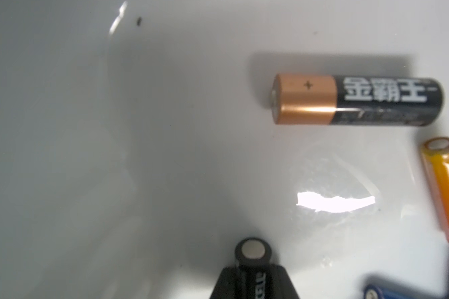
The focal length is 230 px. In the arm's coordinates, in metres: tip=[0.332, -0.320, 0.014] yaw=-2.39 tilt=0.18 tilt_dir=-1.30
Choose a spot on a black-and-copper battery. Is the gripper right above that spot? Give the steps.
Black-and-copper battery: at (310, 100)
Going straight down, the gripper lands at: (253, 268)
Offset right in the image ≈ 0.015 m
Offset up in the image ≈ 0.068 m
Image right, in the arm's axes = (cos(yaw), sin(yaw)) = (cos(-2.39), sin(-2.39)) = (-0.731, -0.683)
Image up, in the arm's axes = (-sin(yaw), cos(yaw)) = (0.683, -0.731)
Move = offset right × image right + offset up × image up = 0.015 × (-0.731, -0.683) + 0.068 × (0.683, -0.731) = (0.035, -0.060) m
New position = tip + move = (0.332, -0.320) + (0.035, -0.060) = (0.367, -0.380) m
Distance to move = √(0.035² + (-0.060)²) = 0.069 m
Lined up (within 0.02 m)? 0.069 ≥ 0.02, so no
